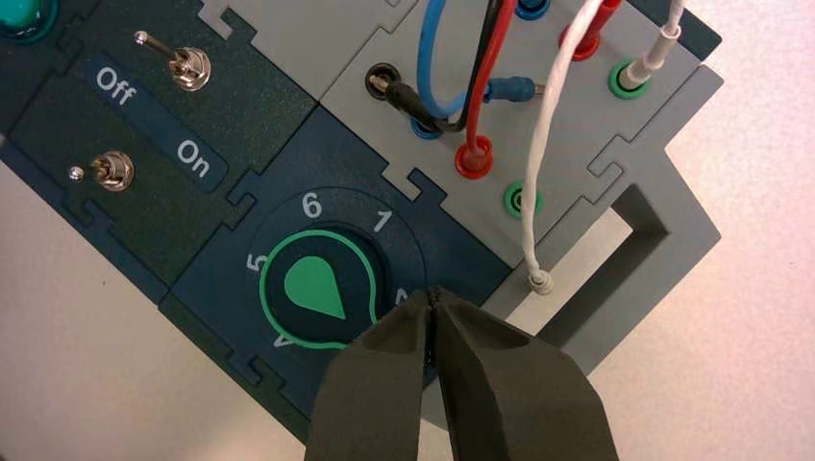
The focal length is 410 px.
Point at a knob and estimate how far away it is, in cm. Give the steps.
Position in the image: (318, 289)
Endpoints: (321, 229), (321, 348)
Span in pixels = 348 − 229 = 119 px
True span ≈ 4.1 cm
Distance = focal length × true span ÷ span in pixels = 410 × 4.1 ÷ 119 = 14.1 cm
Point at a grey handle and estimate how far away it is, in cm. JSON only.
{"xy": [626, 260], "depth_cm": 15.8}
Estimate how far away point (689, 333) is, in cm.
22.9
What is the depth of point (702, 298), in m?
0.227
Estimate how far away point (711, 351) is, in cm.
22.8
